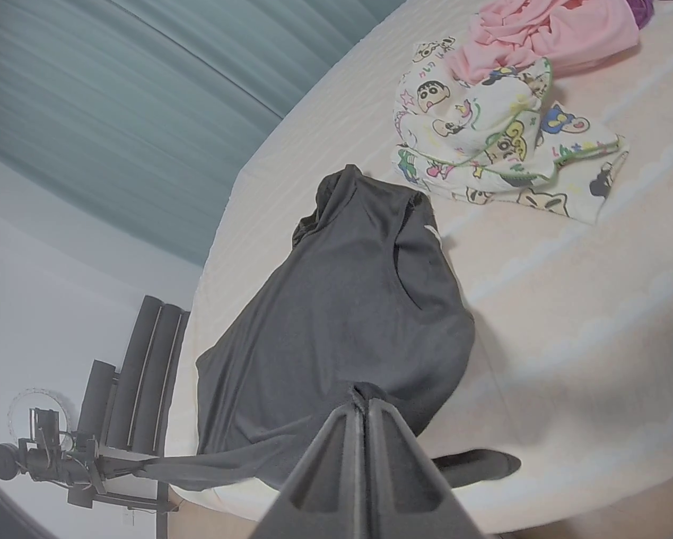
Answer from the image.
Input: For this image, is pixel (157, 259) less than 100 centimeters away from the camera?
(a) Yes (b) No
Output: b
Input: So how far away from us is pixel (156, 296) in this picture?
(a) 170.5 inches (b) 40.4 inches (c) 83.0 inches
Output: c
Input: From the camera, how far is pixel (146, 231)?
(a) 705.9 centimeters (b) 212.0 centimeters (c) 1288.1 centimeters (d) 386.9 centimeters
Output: b
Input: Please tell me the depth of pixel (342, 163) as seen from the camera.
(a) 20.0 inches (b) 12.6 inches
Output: a
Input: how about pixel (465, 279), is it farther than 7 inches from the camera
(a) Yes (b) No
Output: a
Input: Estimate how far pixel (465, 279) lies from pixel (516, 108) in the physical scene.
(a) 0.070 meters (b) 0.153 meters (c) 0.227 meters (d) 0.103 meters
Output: b
